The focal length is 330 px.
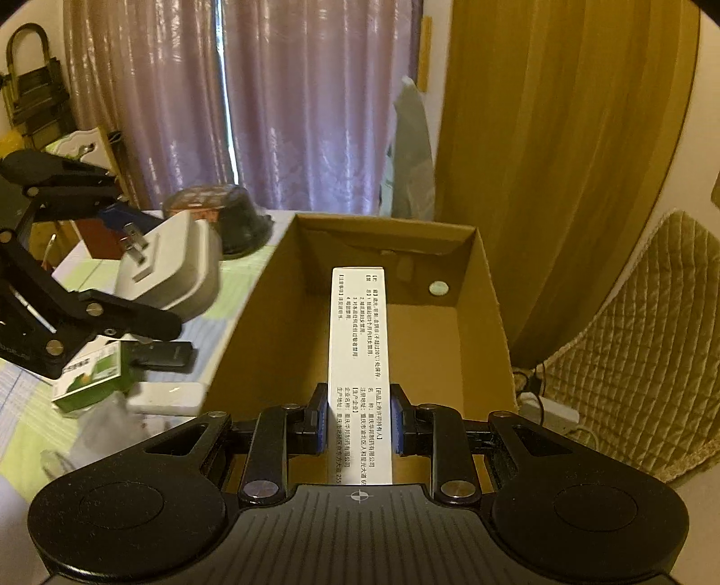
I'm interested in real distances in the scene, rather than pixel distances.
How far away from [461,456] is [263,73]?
4.971 ft

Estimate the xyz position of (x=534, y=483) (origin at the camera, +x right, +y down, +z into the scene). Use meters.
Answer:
(0.034, 0.033, 0.052)

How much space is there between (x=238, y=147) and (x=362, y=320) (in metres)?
1.527

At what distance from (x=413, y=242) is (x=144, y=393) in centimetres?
36.1

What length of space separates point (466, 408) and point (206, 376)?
298 mm

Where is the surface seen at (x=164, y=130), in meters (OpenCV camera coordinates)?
(-0.944, -0.881, 1.260)

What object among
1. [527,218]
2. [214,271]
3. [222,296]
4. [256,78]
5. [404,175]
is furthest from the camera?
[256,78]

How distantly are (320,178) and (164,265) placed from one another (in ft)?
4.759

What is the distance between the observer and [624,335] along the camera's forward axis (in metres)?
0.513

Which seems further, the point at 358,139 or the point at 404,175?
the point at 358,139

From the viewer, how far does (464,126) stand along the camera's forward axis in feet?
1.566

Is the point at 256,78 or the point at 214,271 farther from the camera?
the point at 256,78

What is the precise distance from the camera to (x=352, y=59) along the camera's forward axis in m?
1.033

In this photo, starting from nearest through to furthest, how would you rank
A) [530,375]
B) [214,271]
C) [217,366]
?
[214,271] → [217,366] → [530,375]

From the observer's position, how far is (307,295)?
451 mm

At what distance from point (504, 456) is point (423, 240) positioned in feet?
1.059

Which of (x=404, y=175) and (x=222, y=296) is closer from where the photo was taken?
(x=404, y=175)

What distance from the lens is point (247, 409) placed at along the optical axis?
0.273 m

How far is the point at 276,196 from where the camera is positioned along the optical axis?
153.5cm

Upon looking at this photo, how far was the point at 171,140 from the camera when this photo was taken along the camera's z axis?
1.300 m

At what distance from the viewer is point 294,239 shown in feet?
1.219

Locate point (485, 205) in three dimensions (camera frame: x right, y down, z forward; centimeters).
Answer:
(23.9, -19.9, 58.1)

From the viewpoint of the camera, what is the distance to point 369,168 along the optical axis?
137.7cm
